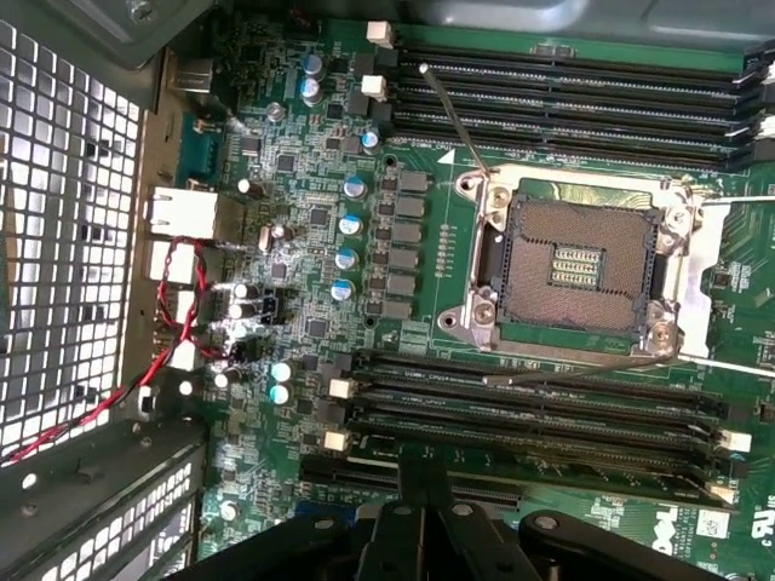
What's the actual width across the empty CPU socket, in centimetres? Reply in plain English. I'd put it at 5.8 centimetres.
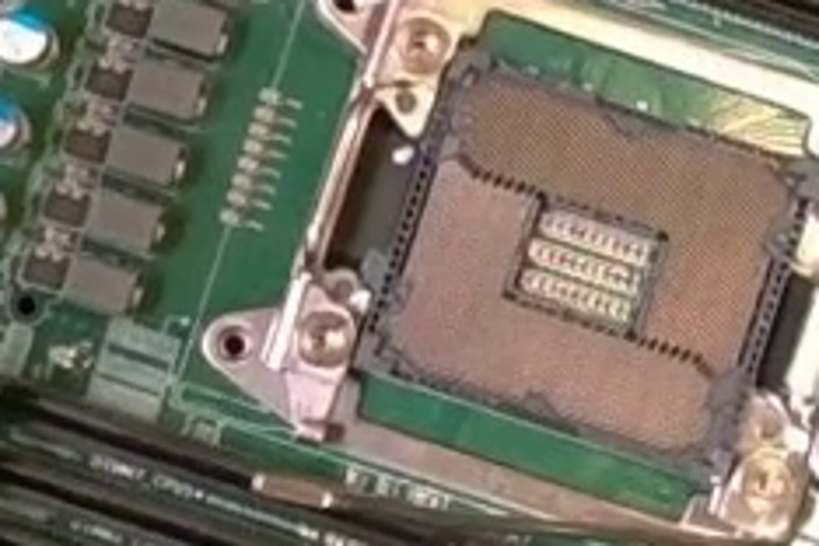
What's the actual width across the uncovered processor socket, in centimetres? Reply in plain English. I'd put it at 5.8 centimetres.
